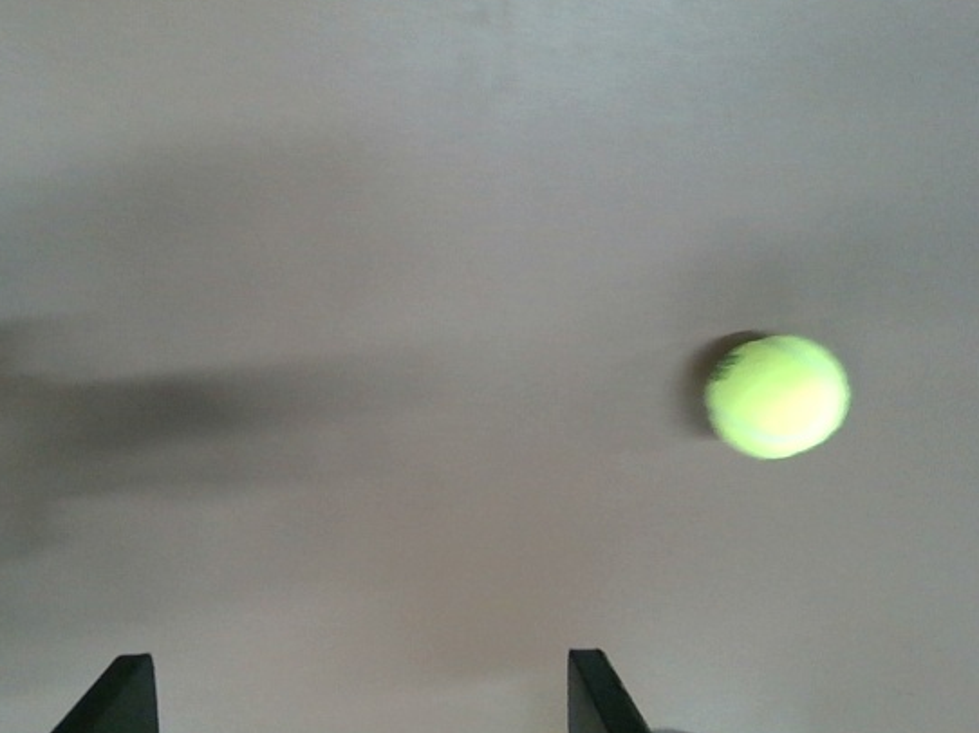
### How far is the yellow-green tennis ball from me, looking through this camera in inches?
14.3 inches from the camera.

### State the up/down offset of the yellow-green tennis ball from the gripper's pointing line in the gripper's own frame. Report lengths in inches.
Go 1.8 inches up.

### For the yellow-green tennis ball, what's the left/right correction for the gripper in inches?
Roughly 8.1 inches to the right.

